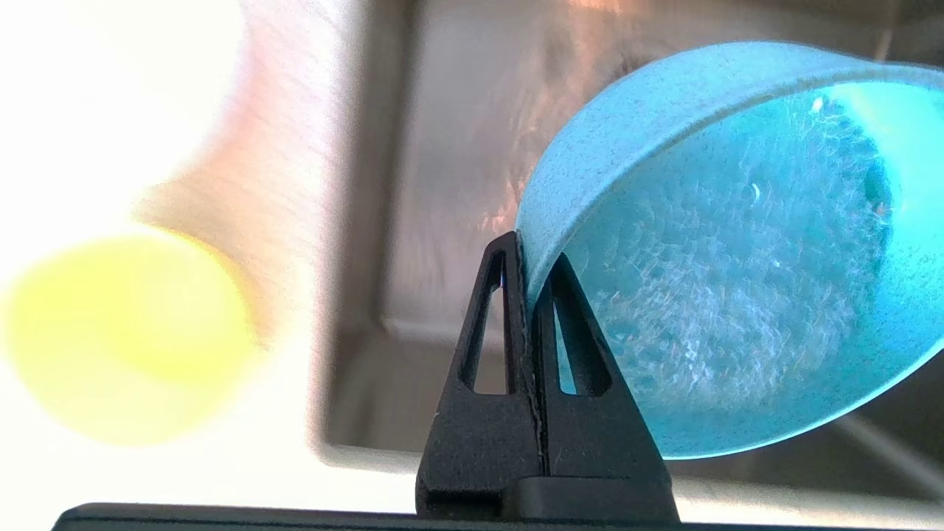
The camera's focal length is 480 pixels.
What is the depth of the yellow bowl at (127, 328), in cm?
28.3
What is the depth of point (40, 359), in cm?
27.1
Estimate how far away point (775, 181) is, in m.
0.147
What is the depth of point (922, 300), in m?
0.131
